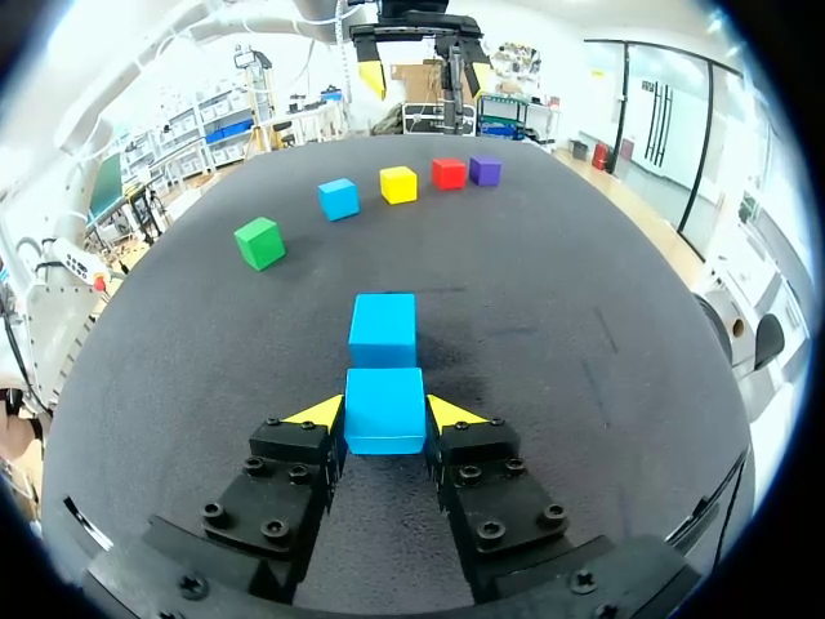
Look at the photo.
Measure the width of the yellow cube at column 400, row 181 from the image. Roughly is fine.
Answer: 37mm or so.
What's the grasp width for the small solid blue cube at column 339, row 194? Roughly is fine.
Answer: 36mm or so.
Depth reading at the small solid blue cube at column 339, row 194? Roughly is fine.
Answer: Somewhere near 238mm.
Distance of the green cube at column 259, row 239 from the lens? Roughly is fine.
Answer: The green cube at column 259, row 239 sits about 191mm away.
